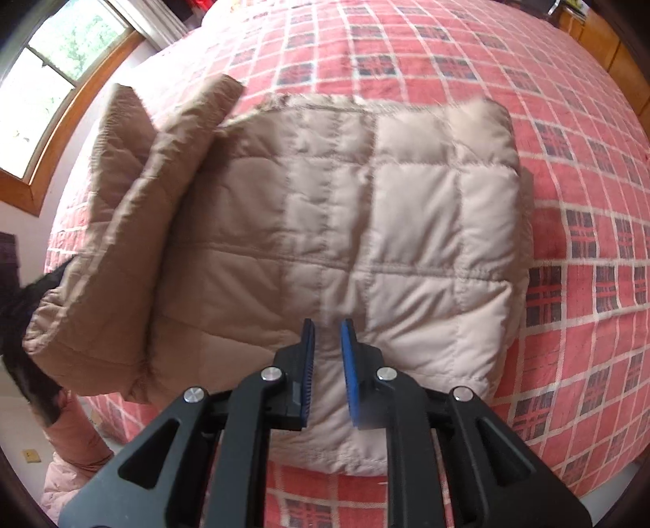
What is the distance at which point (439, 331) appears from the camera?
0.114 meters

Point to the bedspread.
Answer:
(589,244)

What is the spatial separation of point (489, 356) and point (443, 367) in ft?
0.086

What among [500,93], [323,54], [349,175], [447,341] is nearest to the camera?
[447,341]

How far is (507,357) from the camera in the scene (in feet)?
0.462

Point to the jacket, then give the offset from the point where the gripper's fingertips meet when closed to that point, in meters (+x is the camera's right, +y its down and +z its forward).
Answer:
(366, 228), offset (0.021, -0.057, 0.003)

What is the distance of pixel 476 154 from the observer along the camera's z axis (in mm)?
110

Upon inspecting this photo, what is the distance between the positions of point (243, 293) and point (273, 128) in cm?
11.6

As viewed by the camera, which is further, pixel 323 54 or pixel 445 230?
pixel 323 54

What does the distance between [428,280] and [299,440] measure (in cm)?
12.5

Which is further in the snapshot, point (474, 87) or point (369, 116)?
point (474, 87)

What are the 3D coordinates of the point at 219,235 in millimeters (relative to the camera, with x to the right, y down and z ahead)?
(-75, -21, 164)

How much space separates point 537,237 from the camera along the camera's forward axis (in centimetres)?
14.7

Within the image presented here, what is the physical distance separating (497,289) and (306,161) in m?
0.133

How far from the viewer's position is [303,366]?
0.083 meters

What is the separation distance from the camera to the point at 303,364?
3.33 inches

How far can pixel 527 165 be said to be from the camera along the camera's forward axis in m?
0.157

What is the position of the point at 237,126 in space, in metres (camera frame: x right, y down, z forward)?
(-0.068, -0.106, 0.161)

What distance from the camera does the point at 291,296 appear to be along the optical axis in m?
0.155
